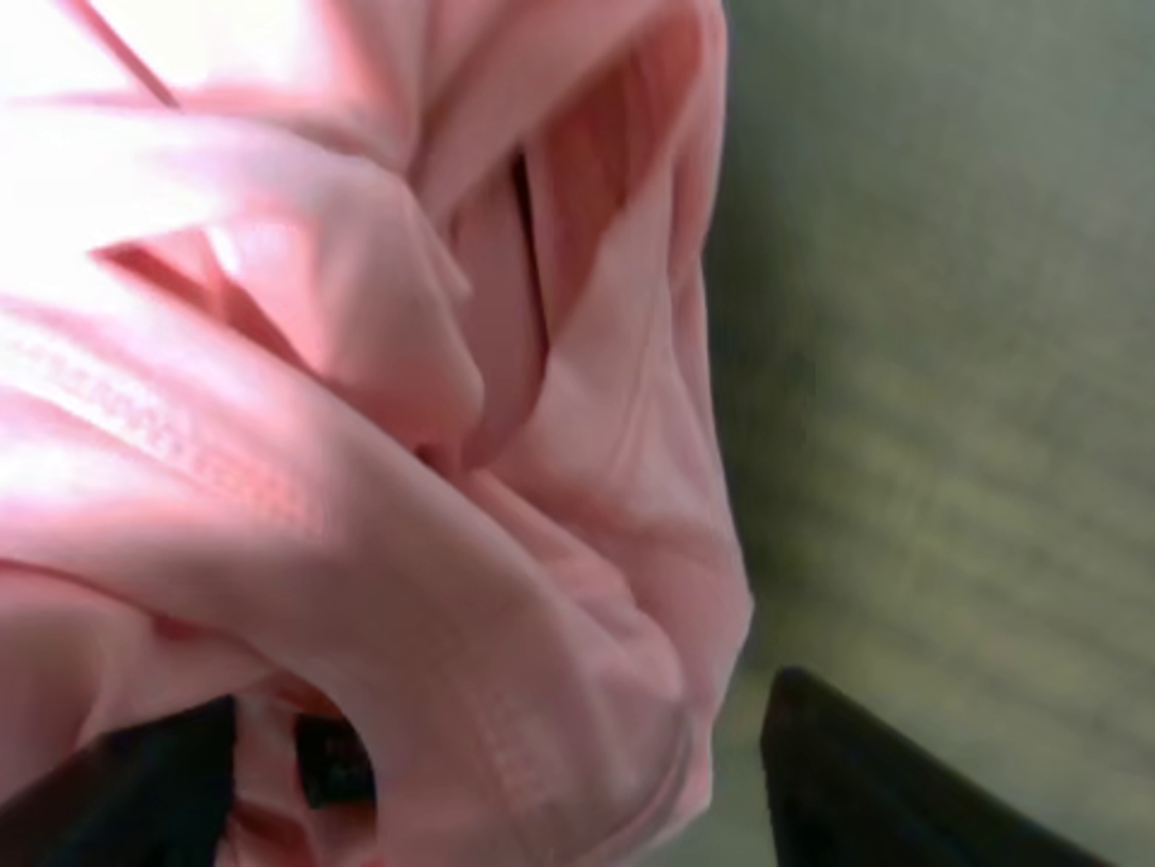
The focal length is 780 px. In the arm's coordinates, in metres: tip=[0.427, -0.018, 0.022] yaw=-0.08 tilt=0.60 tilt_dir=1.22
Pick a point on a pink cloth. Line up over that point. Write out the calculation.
Pink cloth: pixel (179, 434)
Going straight down, the gripper lands at: (475, 712)
Gap right in the picture ≈ -0.035 m
Gap up in the picture ≈ 0.032 m
Picture right, in the arm's axes = (cos(yaw), sin(yaw)) = (cos(-0.08), sin(-0.08)) = (0.997, -0.080)
Picture up, in the arm's axes = (-sin(yaw), cos(yaw)) = (0.080, 0.997)
Move = gap right * picture right + gap up * picture up = -0.035 * (0.997, -0.080) + 0.032 * (0.080, 0.997) = (-0.032, 0.035) m
Goal = tip + move = (0.427, -0.018) + (-0.032, 0.035) = (0.395, 0.017) m
Length of the move = sqrt((-0.032)^2 + 0.035^2) = 0.047 m
Lined up already (within 0.02 m)? 0.047 >= 0.02, so no
